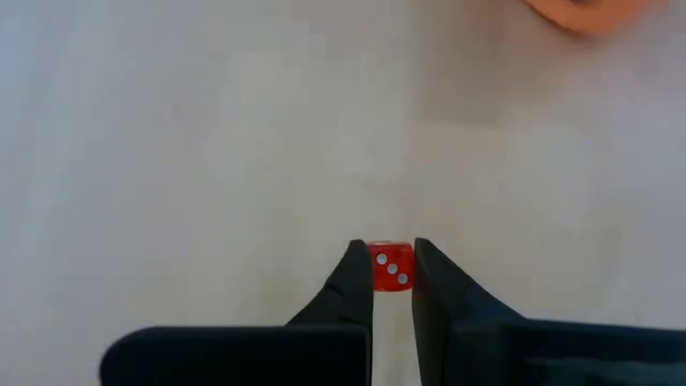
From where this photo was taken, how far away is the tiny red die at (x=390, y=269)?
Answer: around 0.093 m
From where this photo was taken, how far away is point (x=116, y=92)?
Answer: around 0.188 m
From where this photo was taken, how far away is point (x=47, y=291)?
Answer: around 0.172 m
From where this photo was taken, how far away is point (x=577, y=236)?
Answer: around 0.185 m
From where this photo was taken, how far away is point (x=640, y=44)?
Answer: around 0.203 m
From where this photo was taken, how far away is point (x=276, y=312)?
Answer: around 0.174 m
